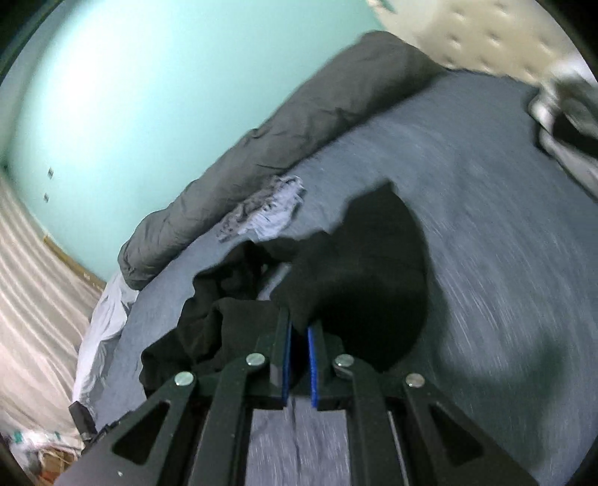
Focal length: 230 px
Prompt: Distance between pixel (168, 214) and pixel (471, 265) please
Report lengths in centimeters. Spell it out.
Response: One hundred twenty-one centimetres.

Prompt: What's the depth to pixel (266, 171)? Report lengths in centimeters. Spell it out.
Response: Seventy-nine centimetres.

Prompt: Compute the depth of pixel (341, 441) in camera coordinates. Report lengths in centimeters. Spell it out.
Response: Twenty centimetres.

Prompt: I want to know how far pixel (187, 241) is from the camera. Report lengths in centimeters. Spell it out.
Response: Ninety-four centimetres.

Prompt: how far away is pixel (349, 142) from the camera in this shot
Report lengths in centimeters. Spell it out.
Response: Sixty-six centimetres.

